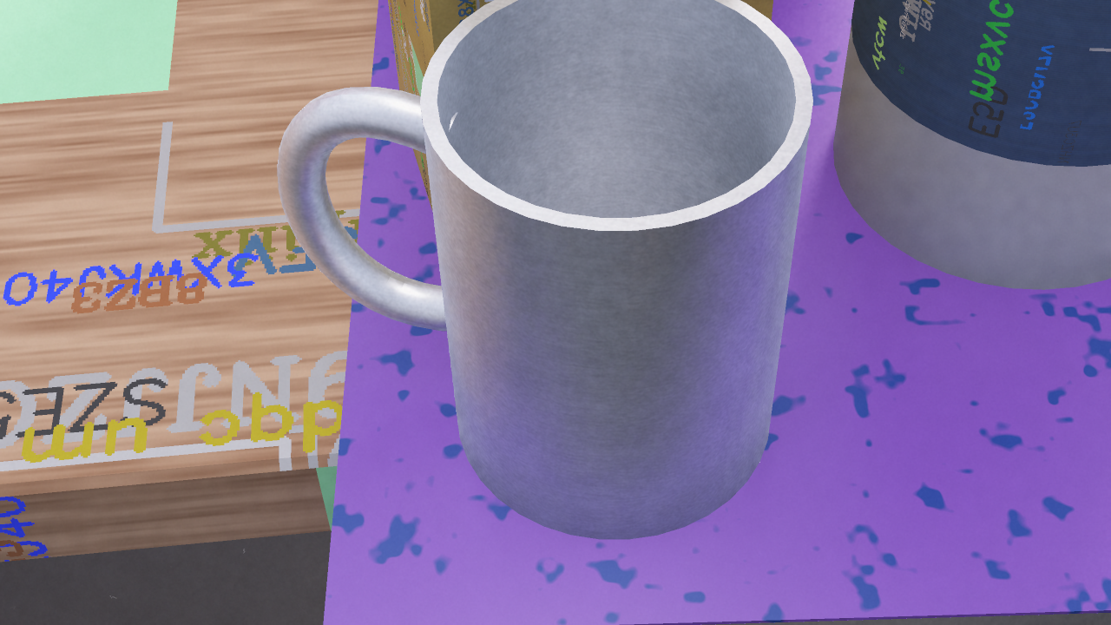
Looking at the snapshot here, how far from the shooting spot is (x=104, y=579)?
1.119 m

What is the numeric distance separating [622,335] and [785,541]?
0.074 meters

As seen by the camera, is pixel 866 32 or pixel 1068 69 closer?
pixel 1068 69

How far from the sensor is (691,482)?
31.4 cm

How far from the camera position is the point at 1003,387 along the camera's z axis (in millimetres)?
348

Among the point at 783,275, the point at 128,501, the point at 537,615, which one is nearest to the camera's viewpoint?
the point at 783,275

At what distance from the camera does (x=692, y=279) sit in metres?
0.266

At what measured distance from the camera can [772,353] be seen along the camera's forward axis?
307 mm

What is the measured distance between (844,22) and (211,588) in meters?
0.803

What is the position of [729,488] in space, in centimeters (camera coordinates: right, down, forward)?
(3.7, 3.7, 32.6)

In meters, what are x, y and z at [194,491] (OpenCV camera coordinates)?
(-0.080, 0.040, 0.343)

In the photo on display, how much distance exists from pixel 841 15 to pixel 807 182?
0.069m

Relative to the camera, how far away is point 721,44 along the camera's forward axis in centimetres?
29.9

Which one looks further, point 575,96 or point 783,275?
point 575,96

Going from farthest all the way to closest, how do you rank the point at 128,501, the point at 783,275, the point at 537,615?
the point at 128,501
the point at 537,615
the point at 783,275

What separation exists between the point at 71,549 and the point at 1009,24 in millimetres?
236

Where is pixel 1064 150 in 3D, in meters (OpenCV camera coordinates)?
(0.109, -0.035, 0.333)

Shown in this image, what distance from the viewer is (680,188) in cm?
33.5

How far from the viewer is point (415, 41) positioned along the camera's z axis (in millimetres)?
341

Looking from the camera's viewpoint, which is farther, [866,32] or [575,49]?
[866,32]

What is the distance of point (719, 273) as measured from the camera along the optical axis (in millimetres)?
269

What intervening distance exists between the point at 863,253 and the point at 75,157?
0.669ft

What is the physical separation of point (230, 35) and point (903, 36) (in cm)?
19.6
